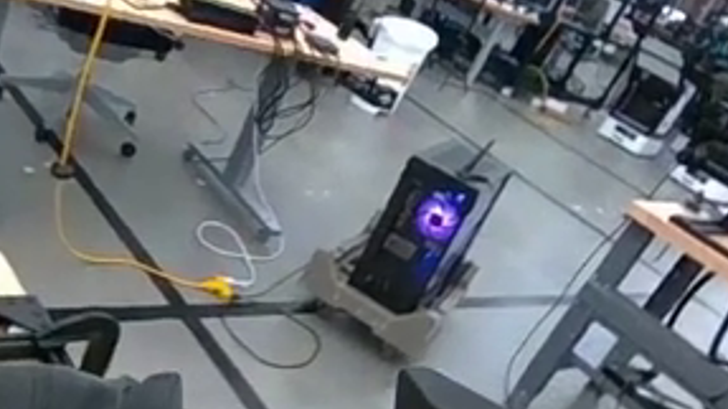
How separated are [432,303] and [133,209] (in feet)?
3.709

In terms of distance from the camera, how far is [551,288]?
4.034 m

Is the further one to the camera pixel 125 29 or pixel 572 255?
pixel 572 255

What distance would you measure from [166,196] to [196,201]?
142 millimetres

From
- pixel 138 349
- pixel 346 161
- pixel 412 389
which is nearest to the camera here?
pixel 412 389

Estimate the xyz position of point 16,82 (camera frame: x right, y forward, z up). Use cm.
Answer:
(-145.1, 325.4, 51.7)

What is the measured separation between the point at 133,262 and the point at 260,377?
23.50 inches

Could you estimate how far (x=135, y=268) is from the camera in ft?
8.533

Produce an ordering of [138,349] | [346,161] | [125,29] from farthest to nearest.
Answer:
1. [346,161]
2. [125,29]
3. [138,349]

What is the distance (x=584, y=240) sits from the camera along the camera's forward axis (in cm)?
494.3

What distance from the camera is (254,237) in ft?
10.455

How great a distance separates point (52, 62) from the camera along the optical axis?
3.543 metres

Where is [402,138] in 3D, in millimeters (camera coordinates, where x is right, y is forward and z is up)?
(204, 5251, 403)

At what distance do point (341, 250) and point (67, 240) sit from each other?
3.169ft

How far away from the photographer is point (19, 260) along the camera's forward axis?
2.332m

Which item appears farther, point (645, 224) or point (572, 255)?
point (572, 255)

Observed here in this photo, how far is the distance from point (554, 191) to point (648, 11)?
1341 mm

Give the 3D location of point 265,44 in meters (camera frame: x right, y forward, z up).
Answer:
(-0.340, 2.751, 0.531)

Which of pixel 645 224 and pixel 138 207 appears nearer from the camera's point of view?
pixel 645 224

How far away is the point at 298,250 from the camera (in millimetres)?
3281

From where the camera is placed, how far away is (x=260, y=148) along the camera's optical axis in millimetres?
3294

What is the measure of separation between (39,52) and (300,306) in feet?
5.744

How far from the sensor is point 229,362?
240.0cm
